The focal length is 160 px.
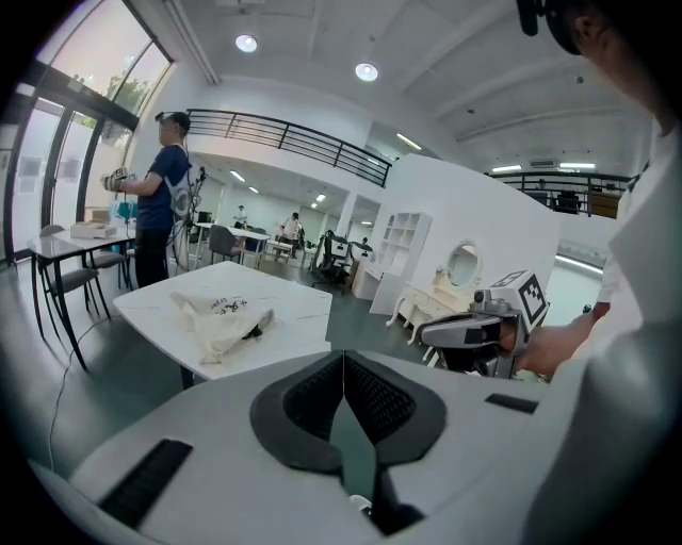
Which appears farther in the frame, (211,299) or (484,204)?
(484,204)

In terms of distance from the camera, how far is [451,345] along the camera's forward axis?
0.553ft

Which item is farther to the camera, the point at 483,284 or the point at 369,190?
the point at 369,190

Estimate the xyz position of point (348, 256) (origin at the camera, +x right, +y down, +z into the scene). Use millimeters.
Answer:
(160, -381, 3960)

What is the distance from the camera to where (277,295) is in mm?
725

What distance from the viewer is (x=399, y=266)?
3064 mm

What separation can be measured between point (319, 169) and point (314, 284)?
118.22 inches

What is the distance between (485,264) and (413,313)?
1.296 m

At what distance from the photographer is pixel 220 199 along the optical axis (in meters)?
5.022

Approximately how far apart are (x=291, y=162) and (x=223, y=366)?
14.995 ft

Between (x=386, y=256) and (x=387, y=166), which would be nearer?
(x=386, y=256)

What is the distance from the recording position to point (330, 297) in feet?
2.951

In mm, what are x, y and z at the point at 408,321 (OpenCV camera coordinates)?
(1096, 843, 2496)

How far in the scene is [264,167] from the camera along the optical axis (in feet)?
12.413

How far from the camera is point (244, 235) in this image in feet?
7.665

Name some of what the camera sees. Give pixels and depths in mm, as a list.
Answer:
- hair dryer (253, 331): 415 mm

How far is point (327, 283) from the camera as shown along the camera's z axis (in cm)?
357.4

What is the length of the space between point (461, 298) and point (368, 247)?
2.624m
